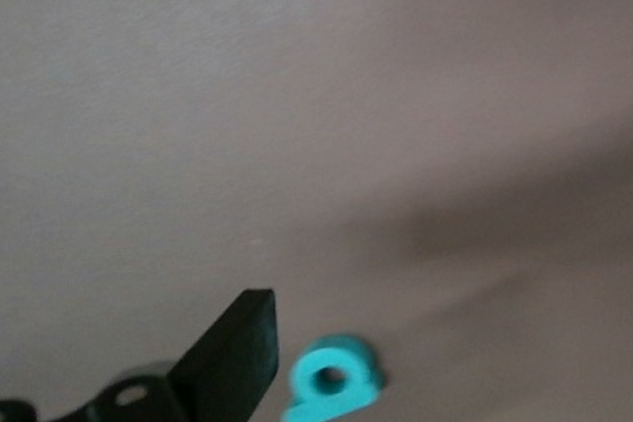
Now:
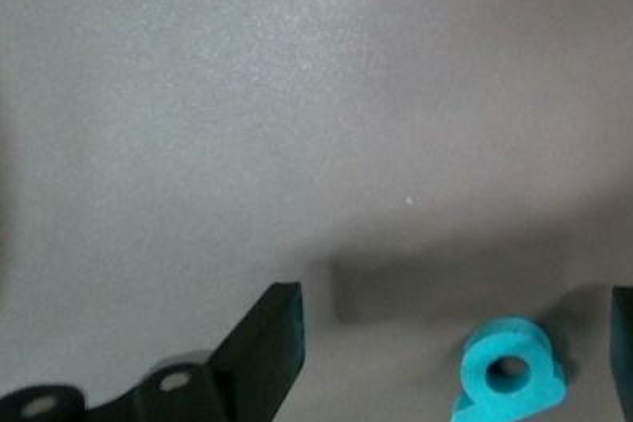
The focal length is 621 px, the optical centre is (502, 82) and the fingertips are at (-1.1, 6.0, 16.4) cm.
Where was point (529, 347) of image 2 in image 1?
[349, 360]
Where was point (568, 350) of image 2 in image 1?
[382, 362]
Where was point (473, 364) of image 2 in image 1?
[302, 372]
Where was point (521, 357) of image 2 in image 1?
[341, 367]
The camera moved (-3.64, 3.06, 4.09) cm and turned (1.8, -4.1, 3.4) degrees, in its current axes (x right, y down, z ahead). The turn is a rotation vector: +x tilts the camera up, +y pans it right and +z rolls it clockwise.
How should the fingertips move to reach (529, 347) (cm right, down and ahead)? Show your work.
Same point in image 1: (349, 360)
Lens distortion: small
With the camera's turn undone = (349, 360) rotated by (-1.8, 4.1, -3.4) degrees = (411, 387)
Disparity in x = 411 - 529 = -118 px
Pixels from centre = 411 - 502 = -91 px
Depth = (focal length * move right - pixels from centre * move ahead) / disparity = (621 * (-3.64) - (-91) * 4.09) / (-118) = (-2260.44 - (-372.19)) / (-118) = -1888.25 / (-118) = 16.0 cm
Right of the camera = (x - centre x) * depth / focal length = (529 - 502) * 16.0 / 621 = 0.7 cm
Down from the camera = (y - centre y) * depth / focal length = (347 - 82) * 16.0 / 621 = 6.8 cm
From the fingertips = (right, down, depth) - fingertips = (0.7, 6.8, 16.0) - (-1.1, 6.0, 16.4) = (1.8, 0.8, -0.4) cm
Between the fingers? yes
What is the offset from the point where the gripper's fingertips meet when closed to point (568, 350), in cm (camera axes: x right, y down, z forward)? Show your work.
Same point in image 1: (382, 362)
Lens distortion: small
With the camera's turn undone = (382, 362) rotated by (-1.8, 4.1, -3.4) degrees = (443, 388)
Disparity in x = 443 - 568 = -125 px
Pixels from centre = 443 - 502 = -59 px
Depth = (focal length * move right - pixels from centre * move ahead) / disparity = (621 * (-3.64) - (-59) * 4.09) / (-125) = (-2260.44 - (-241.31)) / (-125) = -2019.13 / (-125) = 16.2 cm
Right of the camera = (x - centre x) * depth / focal length = (568 - 502) * 16.2 / 621 = 1.7 cm
Down from the camera = (y - centre y) * depth / focal length = (350 - 82) * 16.2 / 621 = 7.0 cm
From the fingertips = (right, down, depth) - fingertips = (1.7, 7.0, 16.2) - (-1.1, 6.0, 16.4) = (2.8, 1.0, -0.2) cm
Between the fingers? maybe
